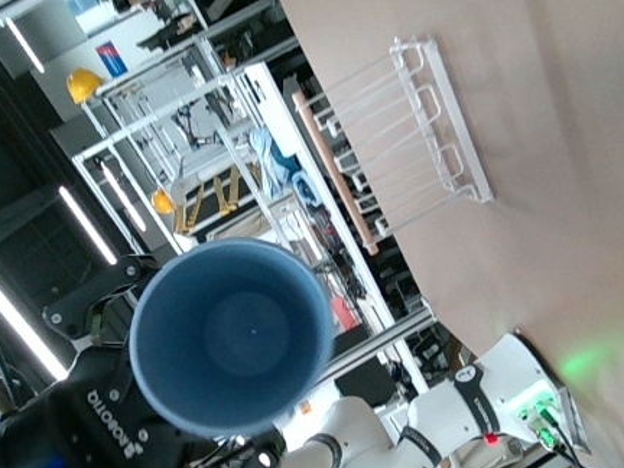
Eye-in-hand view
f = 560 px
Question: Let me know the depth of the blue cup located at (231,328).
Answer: 22.9 centimeters

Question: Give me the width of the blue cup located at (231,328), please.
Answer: 7.4 centimeters

